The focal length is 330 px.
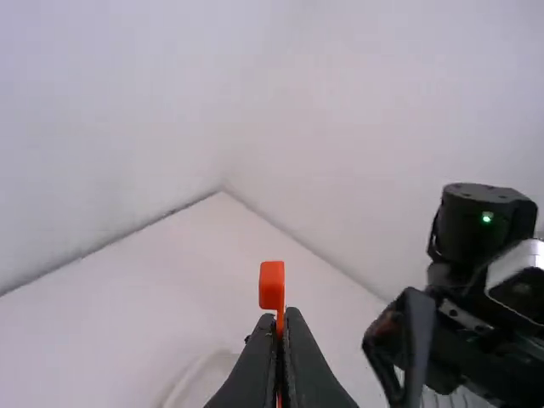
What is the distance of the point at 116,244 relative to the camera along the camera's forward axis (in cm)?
62.1

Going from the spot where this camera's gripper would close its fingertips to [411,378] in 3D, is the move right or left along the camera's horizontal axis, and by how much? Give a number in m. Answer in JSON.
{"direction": "right", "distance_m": 0.073}

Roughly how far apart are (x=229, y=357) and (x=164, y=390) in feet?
0.332

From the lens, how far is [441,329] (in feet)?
0.769

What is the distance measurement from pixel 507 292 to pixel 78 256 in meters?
0.602

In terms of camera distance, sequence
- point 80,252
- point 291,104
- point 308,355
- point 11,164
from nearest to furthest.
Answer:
point 308,355, point 11,164, point 80,252, point 291,104

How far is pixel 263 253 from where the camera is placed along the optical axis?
2.807 feet

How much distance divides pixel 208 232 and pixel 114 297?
1.025 ft

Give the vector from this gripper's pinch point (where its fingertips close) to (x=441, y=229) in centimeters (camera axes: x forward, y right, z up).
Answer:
(19.2, 14.0, 1.6)

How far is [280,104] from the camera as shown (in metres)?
0.920

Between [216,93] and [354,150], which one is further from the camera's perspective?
[354,150]

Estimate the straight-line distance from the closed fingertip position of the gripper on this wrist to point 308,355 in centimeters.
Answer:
2.9

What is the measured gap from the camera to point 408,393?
0.180m

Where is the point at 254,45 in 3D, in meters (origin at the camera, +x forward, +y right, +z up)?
(0.712, -0.054, 0.349)

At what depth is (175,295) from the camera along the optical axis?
23.33 inches

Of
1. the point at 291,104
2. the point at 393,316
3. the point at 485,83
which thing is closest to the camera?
the point at 393,316

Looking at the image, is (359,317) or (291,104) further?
(291,104)

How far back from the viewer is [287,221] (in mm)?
1005

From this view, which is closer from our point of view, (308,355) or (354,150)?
(308,355)

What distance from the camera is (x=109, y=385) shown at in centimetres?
41.3

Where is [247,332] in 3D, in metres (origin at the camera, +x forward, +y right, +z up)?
(0.603, -0.058, -0.229)

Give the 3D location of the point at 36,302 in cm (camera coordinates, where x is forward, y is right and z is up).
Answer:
(45.5, -33.6, -13.1)

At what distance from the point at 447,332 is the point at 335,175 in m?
0.714

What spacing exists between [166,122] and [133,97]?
0.106 meters

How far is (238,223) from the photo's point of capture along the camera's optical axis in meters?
0.924

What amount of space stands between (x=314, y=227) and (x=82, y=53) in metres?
0.729

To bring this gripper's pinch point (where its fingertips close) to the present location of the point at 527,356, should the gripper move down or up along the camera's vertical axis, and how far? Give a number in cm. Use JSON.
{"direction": "down", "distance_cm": 6.1}
